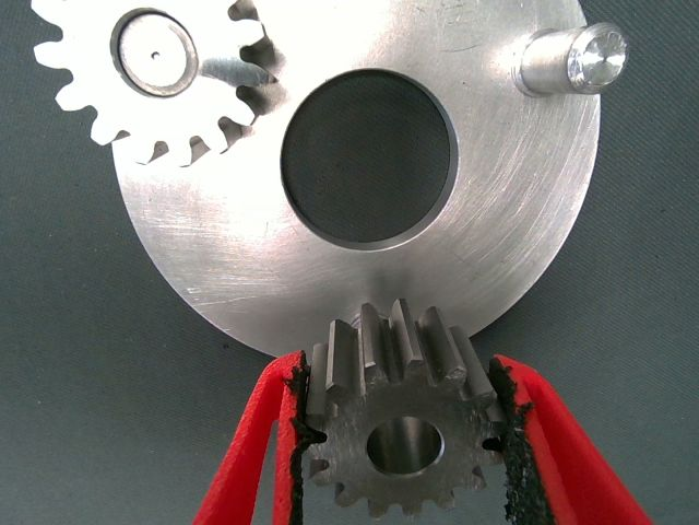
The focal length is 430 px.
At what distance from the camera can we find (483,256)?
137 millimetres

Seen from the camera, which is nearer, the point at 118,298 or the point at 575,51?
the point at 575,51

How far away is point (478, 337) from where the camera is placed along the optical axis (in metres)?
0.156

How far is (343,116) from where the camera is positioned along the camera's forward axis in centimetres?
12.1

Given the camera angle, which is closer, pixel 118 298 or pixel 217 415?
pixel 118 298

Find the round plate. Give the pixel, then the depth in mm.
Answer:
(524,263), 139 mm

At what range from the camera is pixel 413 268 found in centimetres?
13.6

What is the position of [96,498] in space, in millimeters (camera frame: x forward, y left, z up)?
(162, 100, -89)

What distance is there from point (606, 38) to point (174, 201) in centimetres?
11.3

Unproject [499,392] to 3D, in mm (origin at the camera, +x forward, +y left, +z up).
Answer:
(87, -29, -26)

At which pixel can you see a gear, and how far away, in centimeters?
[398, 422], 9.1 centimeters

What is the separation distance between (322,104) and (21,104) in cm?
7.8

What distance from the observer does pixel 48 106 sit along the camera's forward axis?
11.0 centimetres

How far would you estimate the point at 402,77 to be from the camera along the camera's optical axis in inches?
4.64

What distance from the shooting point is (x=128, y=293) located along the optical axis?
132 mm

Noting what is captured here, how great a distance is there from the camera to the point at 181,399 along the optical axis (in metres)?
0.150

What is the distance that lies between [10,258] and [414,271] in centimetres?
12.1

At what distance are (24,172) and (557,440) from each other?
0.144 m

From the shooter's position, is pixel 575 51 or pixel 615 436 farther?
pixel 615 436
